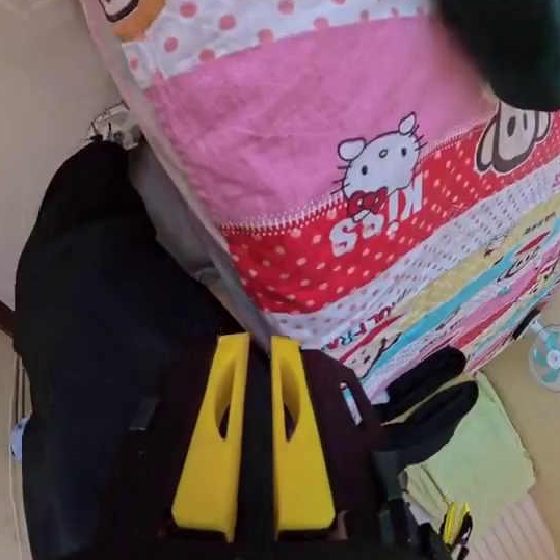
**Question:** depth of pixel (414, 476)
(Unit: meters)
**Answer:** 2.027 m.

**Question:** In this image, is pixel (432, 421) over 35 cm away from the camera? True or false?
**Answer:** True.

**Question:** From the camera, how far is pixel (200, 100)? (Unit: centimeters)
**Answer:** 16.5 cm.

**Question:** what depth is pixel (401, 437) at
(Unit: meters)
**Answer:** 0.673 m.

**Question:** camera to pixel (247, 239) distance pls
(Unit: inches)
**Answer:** 10.0 in.

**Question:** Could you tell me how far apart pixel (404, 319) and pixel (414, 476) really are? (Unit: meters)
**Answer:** 2.428 m.

